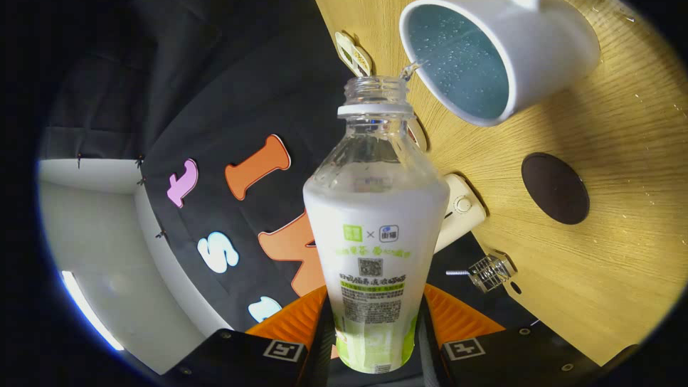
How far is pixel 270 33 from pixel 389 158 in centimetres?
116.1

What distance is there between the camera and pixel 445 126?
35.4cm

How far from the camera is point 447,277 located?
0.705 meters

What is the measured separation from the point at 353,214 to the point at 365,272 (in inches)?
1.16

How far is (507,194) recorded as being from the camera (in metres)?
0.308

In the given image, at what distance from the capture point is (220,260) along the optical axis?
0.922 meters

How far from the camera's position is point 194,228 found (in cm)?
96.2

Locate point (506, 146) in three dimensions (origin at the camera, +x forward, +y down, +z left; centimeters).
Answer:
(23.7, -6.9, -20.4)

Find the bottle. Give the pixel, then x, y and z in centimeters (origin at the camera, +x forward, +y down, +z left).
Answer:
(376,228), at (7.6, 1.3, -1.0)

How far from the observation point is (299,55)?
2.637 feet

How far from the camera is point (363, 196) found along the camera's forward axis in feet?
0.246

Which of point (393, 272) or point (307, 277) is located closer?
point (393, 272)

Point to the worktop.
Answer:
(626, 264)

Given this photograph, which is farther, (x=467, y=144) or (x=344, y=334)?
(x=467, y=144)

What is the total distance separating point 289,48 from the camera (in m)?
0.810

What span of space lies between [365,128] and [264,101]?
3.017 feet

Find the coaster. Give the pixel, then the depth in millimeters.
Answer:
(555, 188), 187 millimeters

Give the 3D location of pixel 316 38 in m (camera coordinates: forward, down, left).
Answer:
(0.784, -0.753, 0.149)

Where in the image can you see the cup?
[506,50]

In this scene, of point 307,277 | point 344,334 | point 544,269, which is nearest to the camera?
point 344,334
